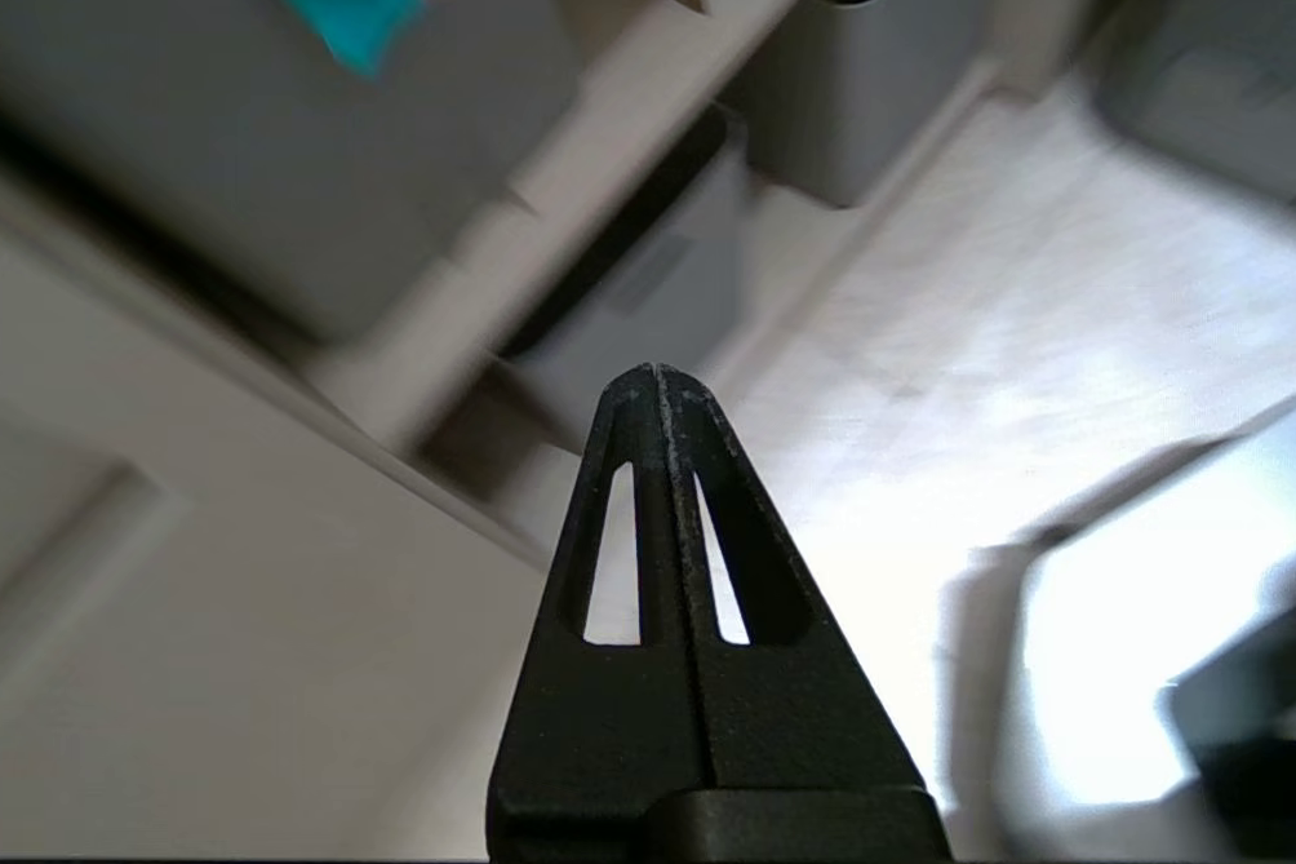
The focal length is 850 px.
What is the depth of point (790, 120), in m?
0.824
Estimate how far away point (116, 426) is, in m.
0.328
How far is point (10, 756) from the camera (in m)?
0.384
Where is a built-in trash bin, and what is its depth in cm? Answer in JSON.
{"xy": [640, 308], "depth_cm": 67.8}
